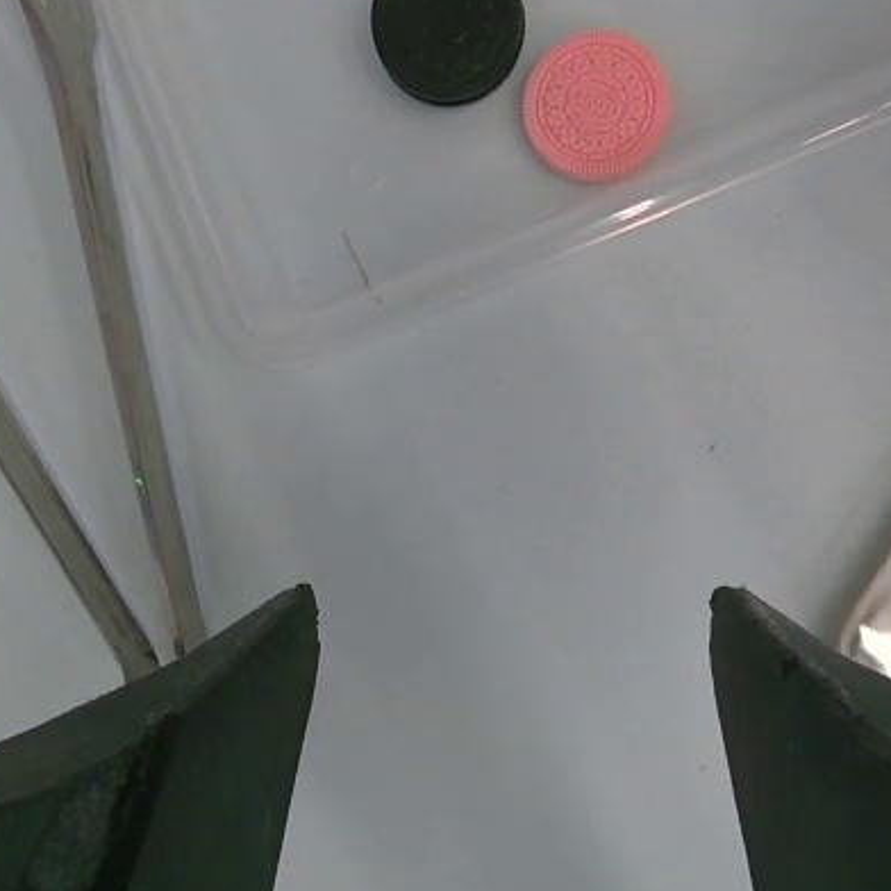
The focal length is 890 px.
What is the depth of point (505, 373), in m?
0.277
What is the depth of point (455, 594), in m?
0.281
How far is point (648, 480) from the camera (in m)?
0.274
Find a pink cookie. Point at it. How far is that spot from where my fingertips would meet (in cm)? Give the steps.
Where the fingertips would meet: pixel (510, 613), depth ~ 14.9 cm
Pink cookie: pixel (596, 96), depth ~ 26.3 cm
Ahead = object depth - fingertip depth = 26.3 - 14.9 = 11.4 cm
Right of the fingertips ~ 2.4 cm
Down from the fingertips ~ -14.0 cm
Total distance = sqrt(ahead**2 + right**2 + down**2) = sqrt(11.4**2 + 2.4**2 + (-14.0)**2) = 18.2 cm
